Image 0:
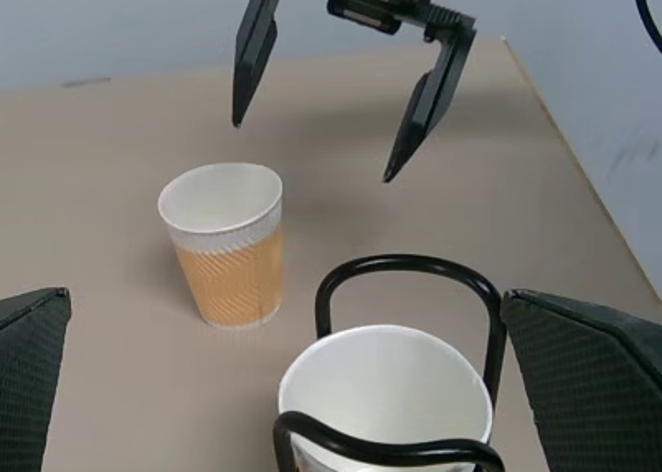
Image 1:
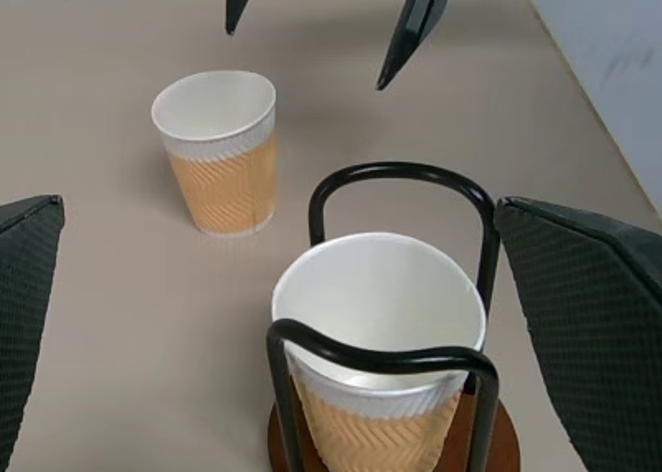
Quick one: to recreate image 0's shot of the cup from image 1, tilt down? No
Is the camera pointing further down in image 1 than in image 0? Yes
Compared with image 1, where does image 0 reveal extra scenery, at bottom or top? Top
